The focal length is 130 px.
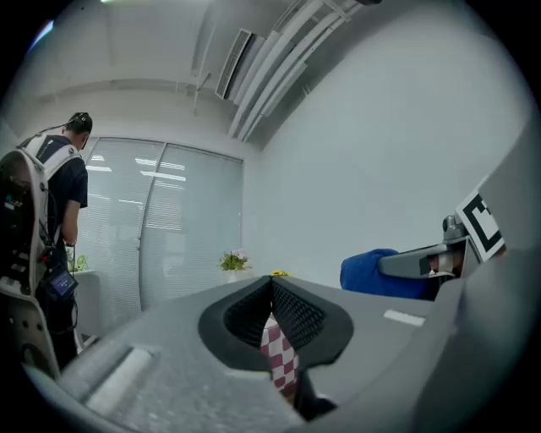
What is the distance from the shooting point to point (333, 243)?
30.44 inches

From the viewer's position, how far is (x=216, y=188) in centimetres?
147.1

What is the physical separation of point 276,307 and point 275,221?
1.257 m

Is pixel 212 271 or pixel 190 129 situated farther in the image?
pixel 190 129

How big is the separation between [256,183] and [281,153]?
1.817ft

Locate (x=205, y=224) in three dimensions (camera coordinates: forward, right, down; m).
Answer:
(1.306, -0.705, 0.103)

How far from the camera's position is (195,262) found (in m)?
1.151

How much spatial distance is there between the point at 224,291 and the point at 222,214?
57.39 inches

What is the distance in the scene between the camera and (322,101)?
0.934 m

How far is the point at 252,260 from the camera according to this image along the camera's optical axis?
144.9 cm

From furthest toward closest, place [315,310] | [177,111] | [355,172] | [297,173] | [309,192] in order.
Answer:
1. [177,111]
2. [297,173]
3. [309,192]
4. [355,172]
5. [315,310]

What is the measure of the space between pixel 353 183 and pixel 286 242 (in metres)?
0.739

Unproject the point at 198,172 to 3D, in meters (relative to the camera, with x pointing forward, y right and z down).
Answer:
(1.390, -0.878, -0.527)

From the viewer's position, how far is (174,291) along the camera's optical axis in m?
0.963

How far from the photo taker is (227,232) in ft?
4.627

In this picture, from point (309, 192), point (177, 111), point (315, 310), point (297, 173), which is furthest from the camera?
point (177, 111)

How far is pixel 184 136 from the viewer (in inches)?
53.28

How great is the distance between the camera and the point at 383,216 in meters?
0.532

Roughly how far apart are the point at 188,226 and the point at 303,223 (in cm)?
115.3

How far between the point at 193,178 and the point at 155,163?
508mm

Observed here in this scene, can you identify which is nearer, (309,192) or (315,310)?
(315,310)

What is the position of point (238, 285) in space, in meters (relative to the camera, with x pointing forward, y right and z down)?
(0.088, -0.024, 0.054)
